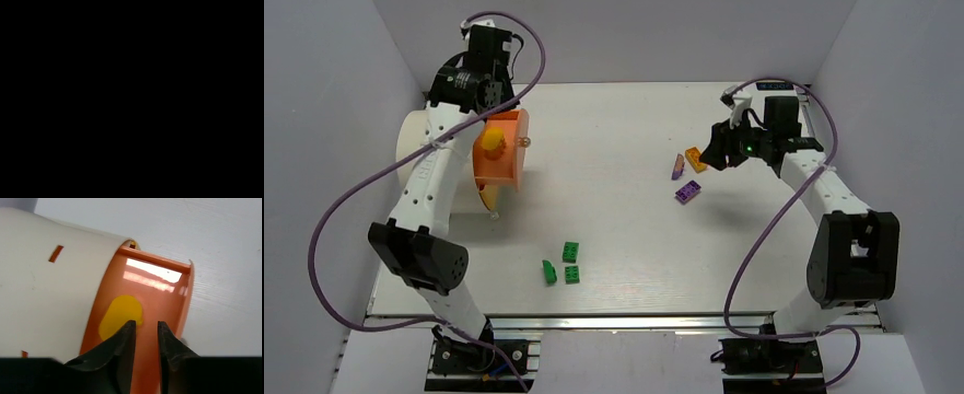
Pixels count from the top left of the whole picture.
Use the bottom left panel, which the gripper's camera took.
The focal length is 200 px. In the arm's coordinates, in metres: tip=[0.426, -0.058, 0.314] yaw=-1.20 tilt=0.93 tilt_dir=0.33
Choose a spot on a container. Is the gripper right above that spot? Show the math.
Container: at (44, 295)
Spot straight below the gripper: (146, 319)
Gap right in the picture ≈ -0.099 m
Gap up in the picture ≈ 0.026 m
Picture right, in the arm's axes = (cos(yaw), sin(yaw)) = (cos(-1.20), sin(-1.20)) = (0.362, -0.932)
Picture up, in the arm's axes = (-sin(yaw), cos(yaw)) = (0.932, 0.362)
Move = gap right × picture right + gap up × picture up = -0.099 × (0.362, -0.932) + 0.026 × (0.932, 0.362) = (-0.012, 0.102) m
New position = tip + move = (0.426, -0.058) + (-0.012, 0.102) = (0.414, 0.044) m
Length of the move = √((-0.012)² + 0.102²) = 0.103 m
Lined up (within 0.02 m)? 0.103 ≥ 0.02, so no
